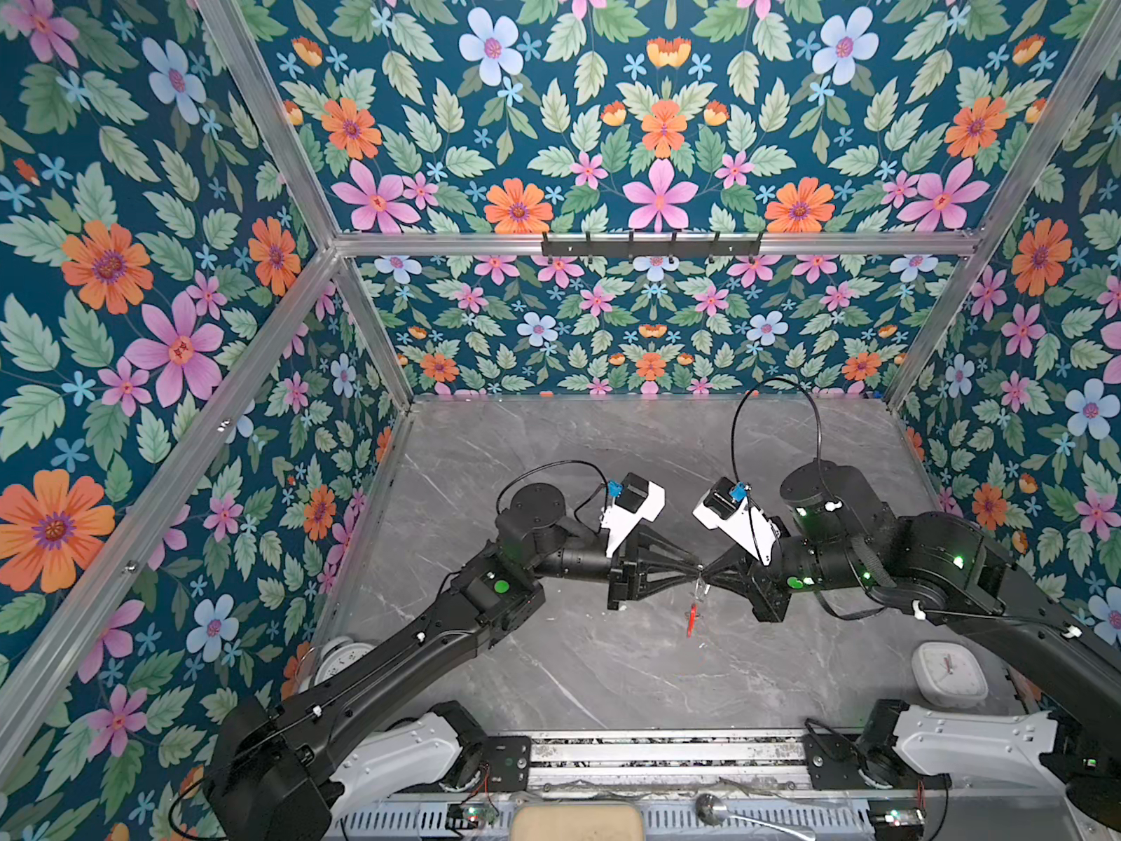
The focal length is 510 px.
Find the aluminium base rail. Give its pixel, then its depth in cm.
(779, 762), 76.7 cm
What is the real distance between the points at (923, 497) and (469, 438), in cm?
101.2
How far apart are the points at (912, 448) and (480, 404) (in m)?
1.019
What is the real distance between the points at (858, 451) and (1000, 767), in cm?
69.8
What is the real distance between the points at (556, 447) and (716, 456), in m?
0.354
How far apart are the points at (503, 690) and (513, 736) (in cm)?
7.1
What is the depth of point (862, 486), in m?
0.445
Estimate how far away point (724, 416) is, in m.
1.204
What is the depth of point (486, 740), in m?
0.697
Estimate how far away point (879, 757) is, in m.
0.652
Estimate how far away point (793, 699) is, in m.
0.815
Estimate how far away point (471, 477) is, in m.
1.092
